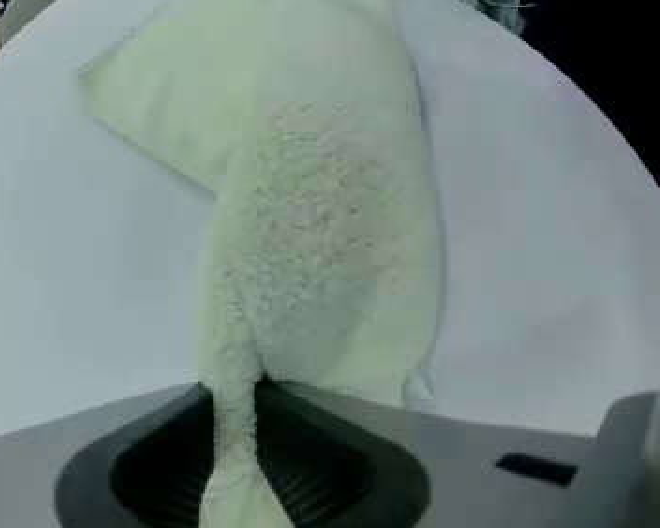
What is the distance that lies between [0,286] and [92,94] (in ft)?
0.623

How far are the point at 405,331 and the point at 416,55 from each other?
181mm

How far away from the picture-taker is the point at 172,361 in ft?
0.401

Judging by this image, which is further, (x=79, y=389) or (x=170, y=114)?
(x=170, y=114)

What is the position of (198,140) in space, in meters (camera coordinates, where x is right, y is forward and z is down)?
(-0.078, 0.153, -0.079)

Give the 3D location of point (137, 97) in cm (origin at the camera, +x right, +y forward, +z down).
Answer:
(-13.8, 15.8, -13.0)

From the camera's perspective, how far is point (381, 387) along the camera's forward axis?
0.454 ft

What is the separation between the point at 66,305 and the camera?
0.122m

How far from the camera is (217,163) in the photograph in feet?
0.495

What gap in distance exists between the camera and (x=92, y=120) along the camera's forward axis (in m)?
0.158

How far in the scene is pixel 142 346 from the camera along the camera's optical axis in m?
0.122

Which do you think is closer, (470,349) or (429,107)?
(470,349)

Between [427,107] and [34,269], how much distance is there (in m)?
0.289

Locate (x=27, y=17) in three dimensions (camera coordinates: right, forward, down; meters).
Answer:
(-0.687, 0.272, -0.644)

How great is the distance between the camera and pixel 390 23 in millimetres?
172

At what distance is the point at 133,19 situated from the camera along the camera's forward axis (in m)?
0.195

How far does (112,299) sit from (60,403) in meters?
0.078

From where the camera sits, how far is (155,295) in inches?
5.10

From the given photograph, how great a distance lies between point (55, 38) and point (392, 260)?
520 mm

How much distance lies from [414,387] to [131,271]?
167mm

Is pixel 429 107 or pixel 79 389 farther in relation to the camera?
pixel 429 107
